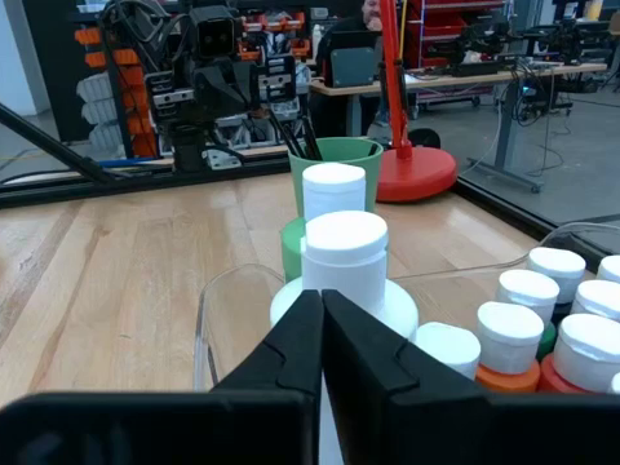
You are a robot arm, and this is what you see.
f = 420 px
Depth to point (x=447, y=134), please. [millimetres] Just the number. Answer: 3839
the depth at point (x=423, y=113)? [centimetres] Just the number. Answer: 467.6
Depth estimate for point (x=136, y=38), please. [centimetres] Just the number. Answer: 63.1
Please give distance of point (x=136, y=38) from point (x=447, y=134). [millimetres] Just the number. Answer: 3583
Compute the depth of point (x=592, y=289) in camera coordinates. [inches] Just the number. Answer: 8.3
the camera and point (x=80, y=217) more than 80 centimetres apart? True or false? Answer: false
